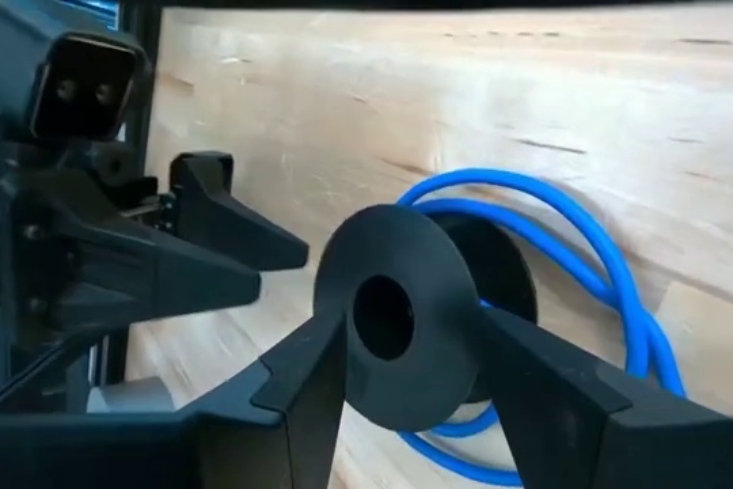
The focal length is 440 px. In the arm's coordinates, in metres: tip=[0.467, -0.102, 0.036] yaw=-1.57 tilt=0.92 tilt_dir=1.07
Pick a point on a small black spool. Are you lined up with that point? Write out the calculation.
Small black spool: at (397, 279)
Going straight down, the gripper lands at: (447, 315)
Offset right in the image ≈ -0.017 m
Offset up in the image ≈ 0.009 m
Image right, in the arm's axes = (cos(yaw), sin(yaw)) = (cos(-1.57), sin(-1.57)) = (0.001, -1.000)
Image up, in the arm's axes = (-sin(yaw), cos(yaw)) = (1.000, 0.001)
Move = offset right · image right + offset up · image up = -0.017 · (0.001, -1.000) + 0.009 · (1.000, 0.001) = (0.009, 0.017) m
New position = tip + move = (0.467, -0.102) + (0.009, 0.017) = (0.476, -0.085) m
Distance to move = √(0.009² + 0.017²) = 0.019 m
Lined up (within 0.02 m)? 0.019 < 0.02, so yes
